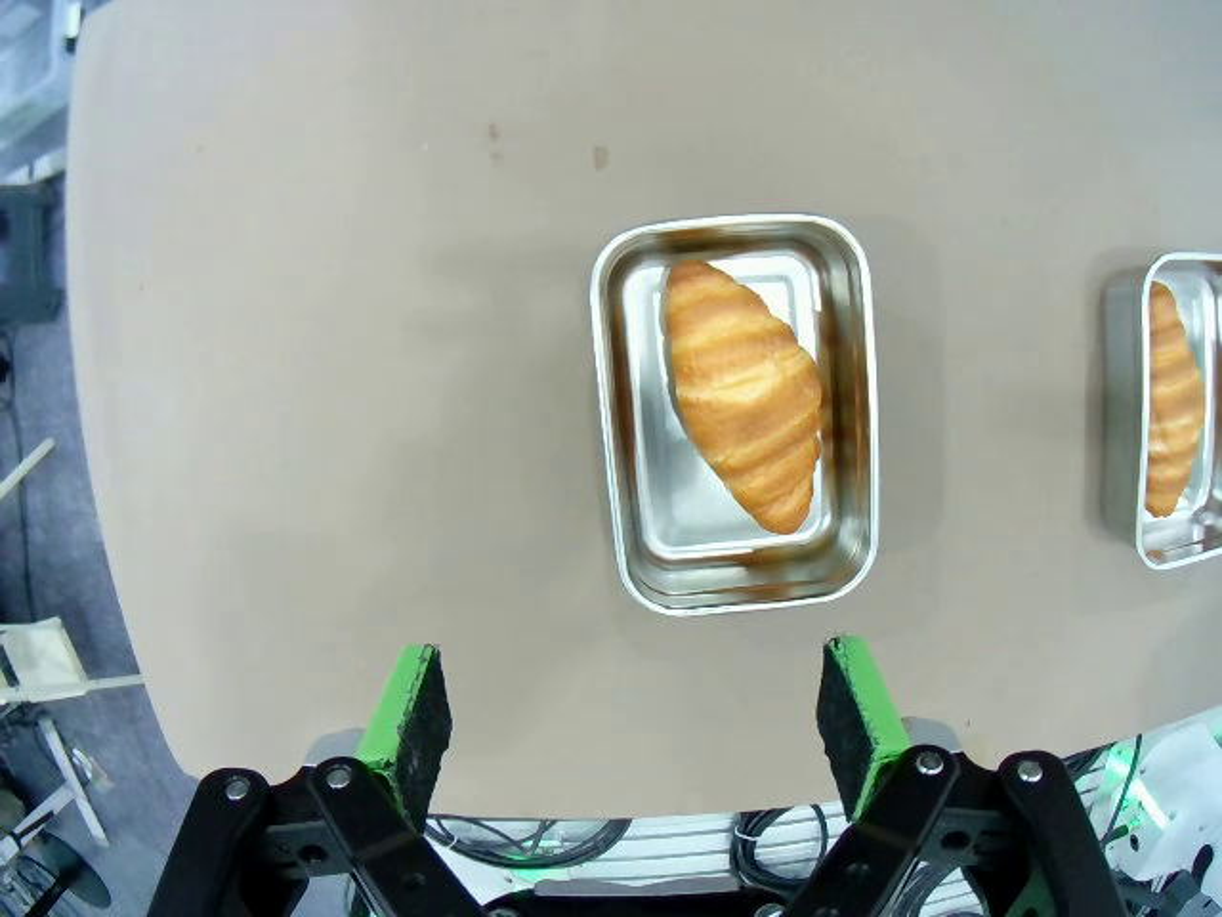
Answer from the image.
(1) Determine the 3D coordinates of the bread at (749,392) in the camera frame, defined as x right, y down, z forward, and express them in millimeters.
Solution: 64, -35, 314
